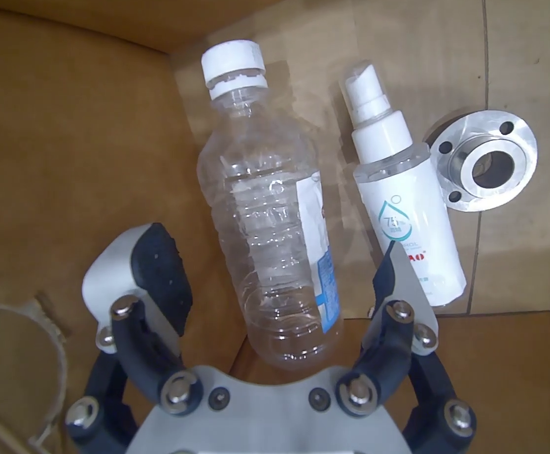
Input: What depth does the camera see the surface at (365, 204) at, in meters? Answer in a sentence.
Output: Relative to the camera, the surface at (365, 204) sits at a depth of 0.136 m.
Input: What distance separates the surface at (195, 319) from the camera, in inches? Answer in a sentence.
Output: The z-distance from the camera to the surface at (195, 319) is 6.0 in.
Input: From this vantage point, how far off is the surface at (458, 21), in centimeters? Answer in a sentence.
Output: The surface at (458, 21) sits 11.2 cm from the camera.
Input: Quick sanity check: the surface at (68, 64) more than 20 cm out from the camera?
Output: No
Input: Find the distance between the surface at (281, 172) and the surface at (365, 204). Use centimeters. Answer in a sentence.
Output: In the real scene, the surface at (281, 172) and the surface at (365, 204) are separated by 5.6 cm, point to point.
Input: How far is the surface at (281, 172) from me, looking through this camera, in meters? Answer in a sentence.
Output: The z-distance from the camera to the surface at (281, 172) is 0.113 m.
